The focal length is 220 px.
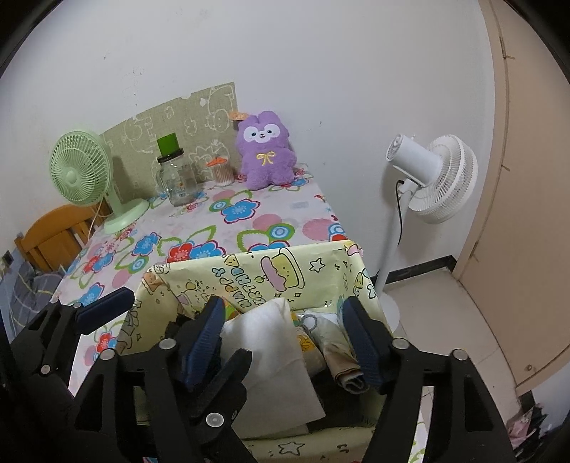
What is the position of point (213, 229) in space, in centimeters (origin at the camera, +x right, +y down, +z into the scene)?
(-13.5, -2.7, 40.8)

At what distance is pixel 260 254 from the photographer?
0.181 metres

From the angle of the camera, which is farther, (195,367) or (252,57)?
(252,57)

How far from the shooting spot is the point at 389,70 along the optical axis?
0.459m

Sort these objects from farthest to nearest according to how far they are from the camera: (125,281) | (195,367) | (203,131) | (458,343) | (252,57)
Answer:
(458,343), (203,131), (252,57), (125,281), (195,367)

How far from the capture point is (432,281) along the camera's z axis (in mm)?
1065

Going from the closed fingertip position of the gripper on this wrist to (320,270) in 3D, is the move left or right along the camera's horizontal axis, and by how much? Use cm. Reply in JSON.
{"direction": "right", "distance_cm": 3.2}

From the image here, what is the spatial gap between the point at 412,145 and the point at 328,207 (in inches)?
12.79

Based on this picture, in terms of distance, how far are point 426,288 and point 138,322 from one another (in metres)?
1.307

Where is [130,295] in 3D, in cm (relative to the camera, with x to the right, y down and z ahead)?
(-11.7, 4.0, 13.5)

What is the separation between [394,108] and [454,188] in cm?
33.4

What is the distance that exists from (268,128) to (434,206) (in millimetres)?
478

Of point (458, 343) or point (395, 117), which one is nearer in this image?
point (395, 117)

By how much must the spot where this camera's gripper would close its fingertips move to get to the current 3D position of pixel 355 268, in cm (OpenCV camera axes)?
(5.3, -1.8, 2.9)

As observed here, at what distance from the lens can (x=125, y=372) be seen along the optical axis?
0.054 meters

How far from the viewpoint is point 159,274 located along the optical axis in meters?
0.186

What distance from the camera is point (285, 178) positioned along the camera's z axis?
1.672 feet

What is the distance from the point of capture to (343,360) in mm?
129

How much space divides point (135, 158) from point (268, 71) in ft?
1.591

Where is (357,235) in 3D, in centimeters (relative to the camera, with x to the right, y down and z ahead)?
(30.0, -3.2, 84.6)

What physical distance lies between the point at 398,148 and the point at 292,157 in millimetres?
284

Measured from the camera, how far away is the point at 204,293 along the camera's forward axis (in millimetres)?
202

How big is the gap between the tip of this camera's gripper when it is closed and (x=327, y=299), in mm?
93

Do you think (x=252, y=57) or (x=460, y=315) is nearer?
(x=252, y=57)

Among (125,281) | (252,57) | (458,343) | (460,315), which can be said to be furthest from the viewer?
(460,315)

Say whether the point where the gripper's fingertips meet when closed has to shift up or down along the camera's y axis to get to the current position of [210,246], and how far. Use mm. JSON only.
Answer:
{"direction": "up", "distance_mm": 32}

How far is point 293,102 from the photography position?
0.527 m
